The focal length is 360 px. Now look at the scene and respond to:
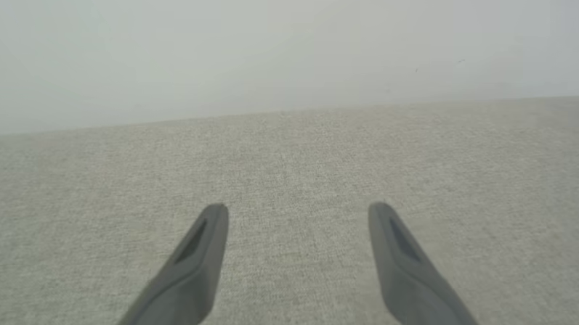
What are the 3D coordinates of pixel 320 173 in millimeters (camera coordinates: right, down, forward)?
(21, 7, 237)

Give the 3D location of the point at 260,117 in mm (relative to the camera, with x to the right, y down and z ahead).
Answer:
(-26, -42, 342)

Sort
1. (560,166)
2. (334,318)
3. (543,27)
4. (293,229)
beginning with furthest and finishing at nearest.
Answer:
(543,27), (560,166), (293,229), (334,318)

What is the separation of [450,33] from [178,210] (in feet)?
1.623

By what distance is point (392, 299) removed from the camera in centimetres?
8.1

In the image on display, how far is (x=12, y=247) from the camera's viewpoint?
0.612 ft

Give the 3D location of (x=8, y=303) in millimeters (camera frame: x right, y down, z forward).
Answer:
(-123, 62, 156)

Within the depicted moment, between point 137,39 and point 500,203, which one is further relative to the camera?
point 137,39

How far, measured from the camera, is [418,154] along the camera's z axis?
0.255 metres

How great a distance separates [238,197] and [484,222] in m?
0.141

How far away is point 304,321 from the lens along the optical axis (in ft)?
0.465

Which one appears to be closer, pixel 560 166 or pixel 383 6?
pixel 560 166

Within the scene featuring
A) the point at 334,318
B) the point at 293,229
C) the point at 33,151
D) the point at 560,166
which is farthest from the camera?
the point at 33,151

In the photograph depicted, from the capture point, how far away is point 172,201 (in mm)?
215

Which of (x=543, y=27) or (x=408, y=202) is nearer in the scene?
(x=408, y=202)

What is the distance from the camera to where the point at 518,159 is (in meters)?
0.245

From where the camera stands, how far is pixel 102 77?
50.5 centimetres

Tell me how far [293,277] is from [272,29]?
407 mm

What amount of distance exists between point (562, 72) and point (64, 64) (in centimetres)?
77.2

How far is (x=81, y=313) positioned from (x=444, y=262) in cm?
16.4

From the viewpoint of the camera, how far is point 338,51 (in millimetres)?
523

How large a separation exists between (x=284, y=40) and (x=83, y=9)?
0.250 meters

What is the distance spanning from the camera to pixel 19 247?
186 mm
